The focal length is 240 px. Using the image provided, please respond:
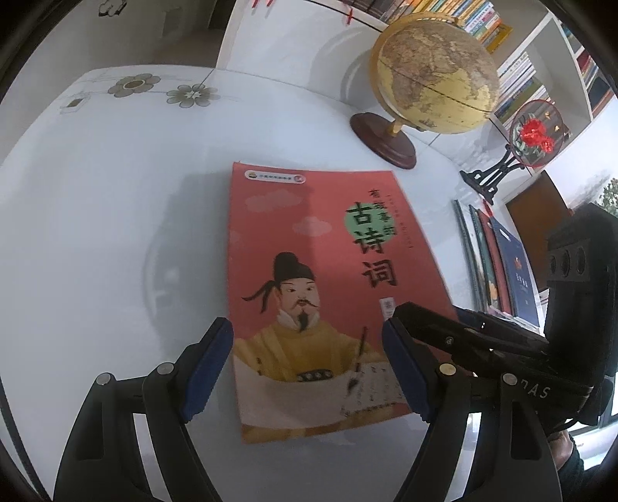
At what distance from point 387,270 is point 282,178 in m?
0.123

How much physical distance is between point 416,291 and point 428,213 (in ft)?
0.664

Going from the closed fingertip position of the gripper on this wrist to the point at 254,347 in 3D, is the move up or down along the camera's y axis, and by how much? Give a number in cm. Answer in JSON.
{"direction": "down", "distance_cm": 2.2}

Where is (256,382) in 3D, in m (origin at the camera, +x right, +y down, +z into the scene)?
(-0.031, 0.077, 0.130)

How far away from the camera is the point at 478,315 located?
0.148 m

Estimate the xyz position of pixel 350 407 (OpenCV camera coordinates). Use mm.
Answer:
(29, 96, 128)

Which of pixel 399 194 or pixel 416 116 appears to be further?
pixel 416 116

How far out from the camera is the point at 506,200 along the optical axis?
0.656 meters

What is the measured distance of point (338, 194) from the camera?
20.6 centimetres

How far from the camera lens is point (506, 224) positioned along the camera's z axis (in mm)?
547

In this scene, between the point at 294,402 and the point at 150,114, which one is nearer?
the point at 294,402

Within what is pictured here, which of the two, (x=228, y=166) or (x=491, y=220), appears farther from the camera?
(x=491, y=220)

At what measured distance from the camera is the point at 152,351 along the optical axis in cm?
12.0

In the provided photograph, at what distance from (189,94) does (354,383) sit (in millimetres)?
377

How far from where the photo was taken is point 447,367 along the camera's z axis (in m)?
0.068

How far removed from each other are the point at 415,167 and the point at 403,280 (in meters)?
0.299

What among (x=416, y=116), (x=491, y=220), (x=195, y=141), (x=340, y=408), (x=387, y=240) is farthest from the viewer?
(x=491, y=220)

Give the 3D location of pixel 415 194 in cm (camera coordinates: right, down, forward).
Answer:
(16.5, -9.5, 32.4)

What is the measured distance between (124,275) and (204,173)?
115mm

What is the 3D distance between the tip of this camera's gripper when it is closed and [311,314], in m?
0.025

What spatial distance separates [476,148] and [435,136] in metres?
0.152

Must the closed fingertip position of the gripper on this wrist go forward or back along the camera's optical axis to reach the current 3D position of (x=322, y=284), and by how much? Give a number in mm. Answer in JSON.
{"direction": "forward", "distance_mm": 34}

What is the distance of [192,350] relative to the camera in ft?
0.267

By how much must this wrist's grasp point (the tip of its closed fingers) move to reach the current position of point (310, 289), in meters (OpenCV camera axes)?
(0.003, -0.013, 0.032)

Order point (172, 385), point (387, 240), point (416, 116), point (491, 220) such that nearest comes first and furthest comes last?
point (172, 385)
point (387, 240)
point (416, 116)
point (491, 220)

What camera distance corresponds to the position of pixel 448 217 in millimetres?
342

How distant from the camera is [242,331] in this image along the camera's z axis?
142 millimetres
